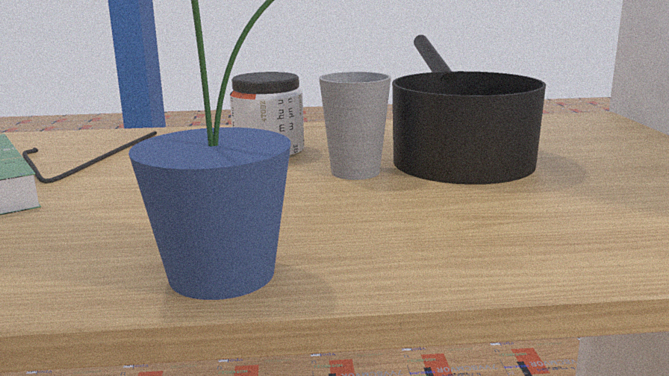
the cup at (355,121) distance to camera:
66.2cm
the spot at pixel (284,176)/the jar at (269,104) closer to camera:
The spot at pixel (284,176)
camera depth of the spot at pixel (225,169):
39.6cm
